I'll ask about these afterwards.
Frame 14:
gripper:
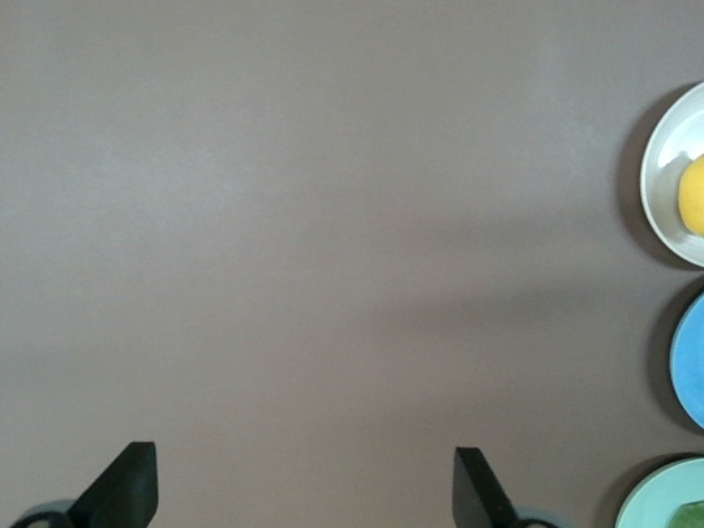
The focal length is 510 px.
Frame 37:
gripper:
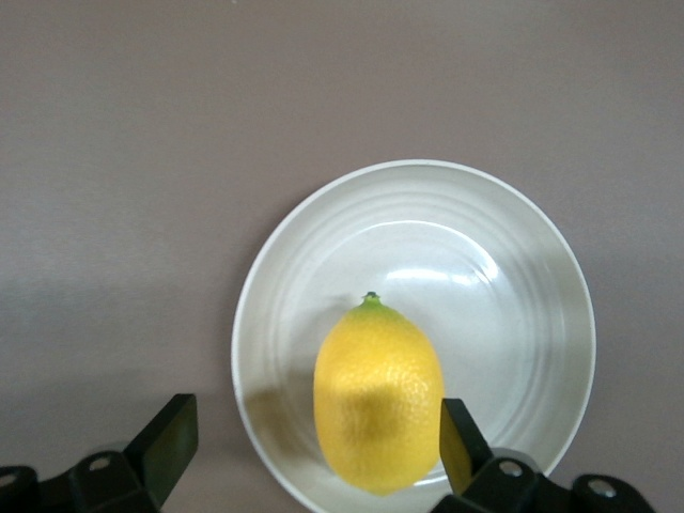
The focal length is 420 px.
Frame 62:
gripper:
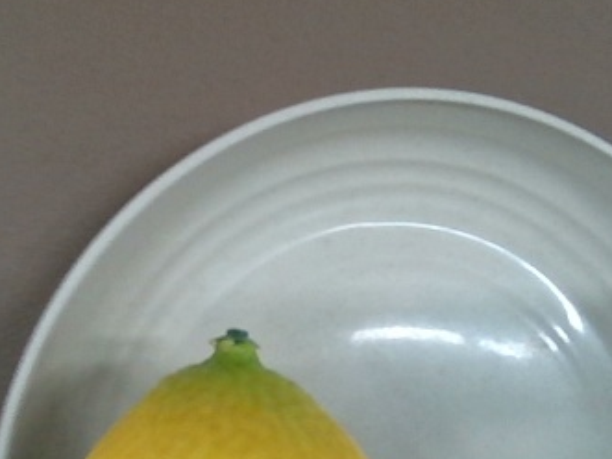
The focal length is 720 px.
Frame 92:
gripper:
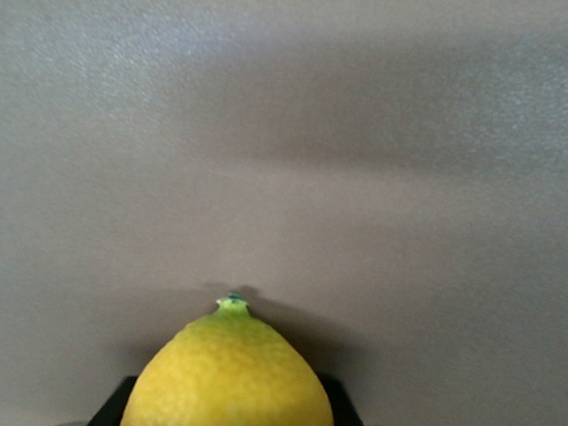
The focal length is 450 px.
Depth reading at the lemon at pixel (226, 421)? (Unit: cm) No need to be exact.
10 cm

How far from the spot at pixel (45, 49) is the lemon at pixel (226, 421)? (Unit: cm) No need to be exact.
11 cm

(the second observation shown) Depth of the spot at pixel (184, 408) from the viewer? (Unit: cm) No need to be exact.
14 cm

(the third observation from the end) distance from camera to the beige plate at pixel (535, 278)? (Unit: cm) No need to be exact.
24 cm

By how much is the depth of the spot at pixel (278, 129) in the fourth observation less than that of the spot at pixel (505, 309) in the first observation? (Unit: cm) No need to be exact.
43 cm

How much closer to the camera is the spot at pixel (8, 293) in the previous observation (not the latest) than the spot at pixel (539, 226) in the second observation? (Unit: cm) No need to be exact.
6 cm

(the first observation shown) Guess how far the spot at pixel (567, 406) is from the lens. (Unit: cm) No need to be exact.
57 cm

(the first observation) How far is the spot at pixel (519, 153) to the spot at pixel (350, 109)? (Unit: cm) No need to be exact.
18 cm

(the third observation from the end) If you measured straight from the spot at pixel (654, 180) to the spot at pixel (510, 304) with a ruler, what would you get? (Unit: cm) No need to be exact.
14 cm

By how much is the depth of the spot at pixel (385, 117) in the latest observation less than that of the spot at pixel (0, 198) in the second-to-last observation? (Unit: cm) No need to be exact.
5 cm

